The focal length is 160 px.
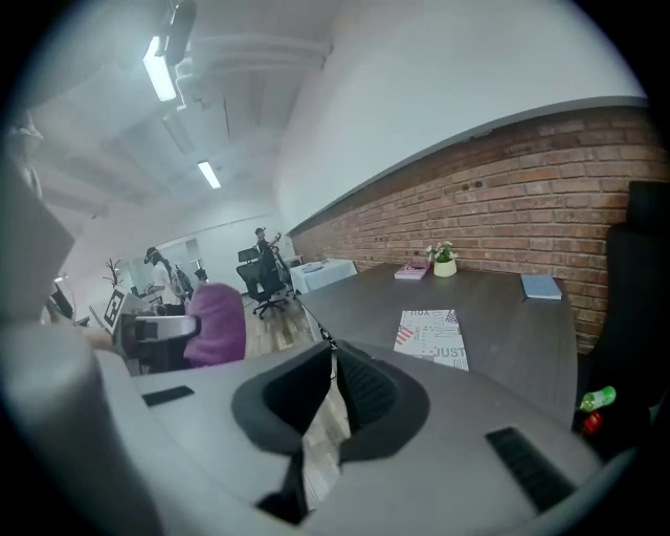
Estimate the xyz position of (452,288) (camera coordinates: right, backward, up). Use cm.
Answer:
(52.8, -60.6, -11.1)

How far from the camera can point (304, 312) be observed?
2.37m

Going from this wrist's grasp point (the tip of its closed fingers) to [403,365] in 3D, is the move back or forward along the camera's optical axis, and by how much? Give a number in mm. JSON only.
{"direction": "back", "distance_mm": 41}

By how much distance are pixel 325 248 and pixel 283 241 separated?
2.03 meters

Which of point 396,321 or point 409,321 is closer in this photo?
point 409,321

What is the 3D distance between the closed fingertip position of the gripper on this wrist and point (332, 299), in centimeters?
74.3

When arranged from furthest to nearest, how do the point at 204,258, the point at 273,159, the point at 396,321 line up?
the point at 204,258, the point at 273,159, the point at 396,321

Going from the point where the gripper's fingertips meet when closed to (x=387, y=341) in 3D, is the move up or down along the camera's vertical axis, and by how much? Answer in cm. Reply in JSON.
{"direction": "down", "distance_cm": 18.2}

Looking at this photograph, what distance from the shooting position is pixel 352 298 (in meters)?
0.79

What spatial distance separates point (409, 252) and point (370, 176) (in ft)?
2.02

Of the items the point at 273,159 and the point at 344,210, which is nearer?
the point at 344,210

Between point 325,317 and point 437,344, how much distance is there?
45.4 cm

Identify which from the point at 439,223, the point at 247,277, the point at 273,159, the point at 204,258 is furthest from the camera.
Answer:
the point at 204,258

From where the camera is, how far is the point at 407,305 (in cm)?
59.7

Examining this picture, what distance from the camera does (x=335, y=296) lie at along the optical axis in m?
0.87

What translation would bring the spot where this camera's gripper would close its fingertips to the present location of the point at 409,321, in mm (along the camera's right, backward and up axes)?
(238, -336, -127)

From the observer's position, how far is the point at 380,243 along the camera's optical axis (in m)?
1.32

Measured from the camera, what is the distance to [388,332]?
0.47 meters

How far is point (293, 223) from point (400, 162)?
2.59 meters

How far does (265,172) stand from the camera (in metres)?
3.41

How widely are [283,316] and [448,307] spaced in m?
2.35

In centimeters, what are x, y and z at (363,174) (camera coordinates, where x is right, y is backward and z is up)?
(21.5, -106.1, 65.8)

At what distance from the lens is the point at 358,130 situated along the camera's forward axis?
0.93 metres

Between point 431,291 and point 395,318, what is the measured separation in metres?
0.26

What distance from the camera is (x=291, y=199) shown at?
2.77 metres

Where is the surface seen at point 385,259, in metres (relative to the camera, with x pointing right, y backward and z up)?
(0.440, -1.320, 0.039)

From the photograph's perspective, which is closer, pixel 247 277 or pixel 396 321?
pixel 396 321
